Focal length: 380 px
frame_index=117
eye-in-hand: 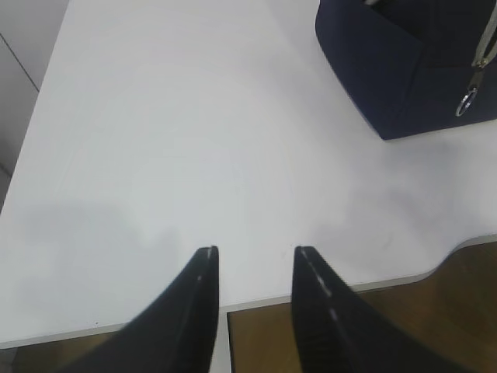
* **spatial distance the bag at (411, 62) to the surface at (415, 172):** 11.6 cm
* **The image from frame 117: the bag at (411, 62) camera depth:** 34.4 cm
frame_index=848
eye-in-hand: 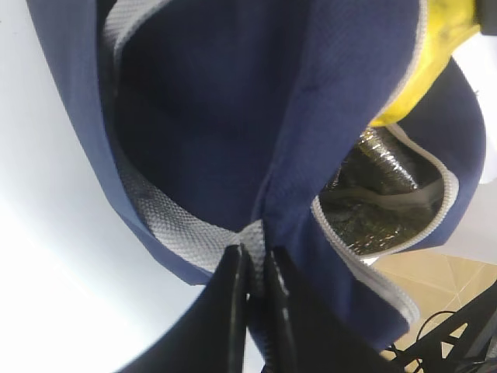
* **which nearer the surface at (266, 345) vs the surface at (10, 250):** the surface at (266, 345)
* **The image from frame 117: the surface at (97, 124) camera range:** 48.5 cm
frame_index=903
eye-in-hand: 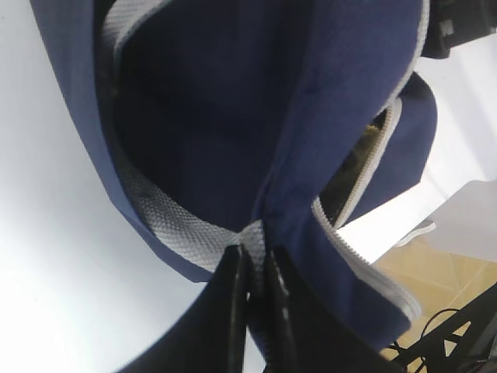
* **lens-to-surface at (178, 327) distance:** 7.4 cm
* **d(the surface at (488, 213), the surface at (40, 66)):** 119.0 cm
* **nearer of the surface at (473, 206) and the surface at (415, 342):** the surface at (415, 342)
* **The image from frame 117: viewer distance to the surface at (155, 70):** 54.2 cm
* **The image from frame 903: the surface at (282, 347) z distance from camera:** 7.1 cm
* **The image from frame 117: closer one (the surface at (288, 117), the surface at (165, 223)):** the surface at (165, 223)
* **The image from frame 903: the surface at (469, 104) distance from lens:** 46.5 cm
